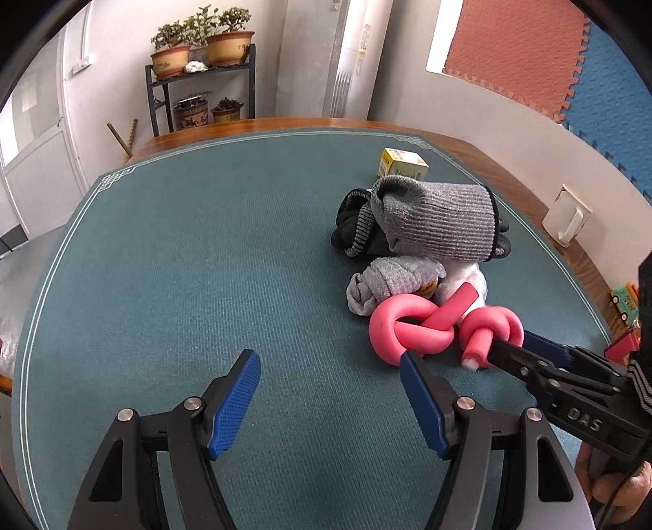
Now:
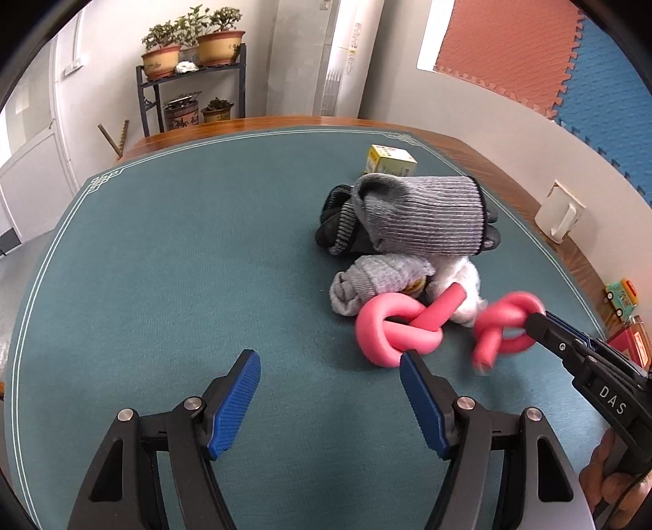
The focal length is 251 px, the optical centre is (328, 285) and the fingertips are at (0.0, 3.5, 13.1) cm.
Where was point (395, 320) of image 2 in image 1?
[408, 320]
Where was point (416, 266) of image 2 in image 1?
[429, 268]
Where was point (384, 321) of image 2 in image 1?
[397, 321]
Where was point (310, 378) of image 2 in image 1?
[320, 377]
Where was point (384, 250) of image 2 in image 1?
[399, 252]
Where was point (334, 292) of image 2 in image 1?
[350, 293]
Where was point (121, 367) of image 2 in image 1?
[128, 367]
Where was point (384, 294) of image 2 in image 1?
[398, 296]
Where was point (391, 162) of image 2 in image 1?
[403, 165]
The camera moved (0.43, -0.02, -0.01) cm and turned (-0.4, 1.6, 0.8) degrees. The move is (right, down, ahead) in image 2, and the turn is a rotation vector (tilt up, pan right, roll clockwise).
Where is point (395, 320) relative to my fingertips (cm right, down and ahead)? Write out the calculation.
Match in image 1: (408, 320)
Lens distortion: small
Without the rotation = (408, 320) rotated by (0.4, -1.6, -0.8) degrees = (401, 317)
Disparity in x = 401 − 395 = 6 px, too small to triangulate
Estimated depth ≈ 16.3 cm
Right of the camera ≈ 4.5 cm
Down from the camera ≈ 2.3 cm
Offset = (right, down, depth) − fingertips = (4.5, 2.3, 16.3) − (0.0, 3.5, 13.1) = (4.5, -1.2, 3.2) cm
Is that point where the fingertips would close? no
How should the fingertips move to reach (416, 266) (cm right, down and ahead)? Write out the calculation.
Match in image 1: (429, 268)
Lens distortion: small
Without the rotation = (429, 268) rotated by (0.4, -1.6, -0.8) degrees = (421, 265)
Disparity in x = 421 − 416 = 5 px, too small to triangulate
Estimated depth ≈ 15.9 cm
Right of the camera ≈ 5.8 cm
Down from the camera ≈ -1.2 cm
Offset = (right, down, depth) − fingertips = (5.8, -1.2, 15.9) − (0.0, 3.5, 13.1) = (5.8, -4.7, 2.8) cm
Is that point where the fingertips would close? no
